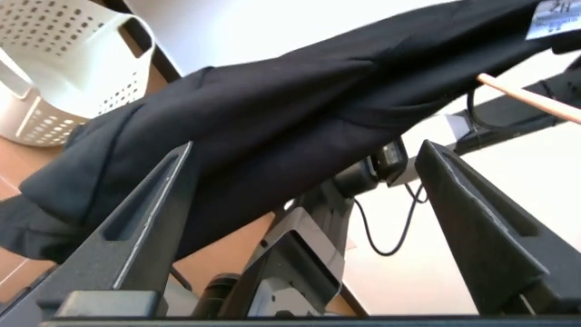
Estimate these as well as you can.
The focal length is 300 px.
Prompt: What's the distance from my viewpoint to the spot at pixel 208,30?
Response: About 51.4 inches.

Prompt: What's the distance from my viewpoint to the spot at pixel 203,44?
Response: About 53.0 inches.

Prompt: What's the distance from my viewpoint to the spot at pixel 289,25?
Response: About 47.5 inches.

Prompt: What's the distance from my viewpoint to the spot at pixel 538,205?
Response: About 52.2 inches.

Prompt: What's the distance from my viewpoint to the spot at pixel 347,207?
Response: About 23.2 inches.

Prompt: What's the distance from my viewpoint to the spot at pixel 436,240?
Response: About 64.3 inches.

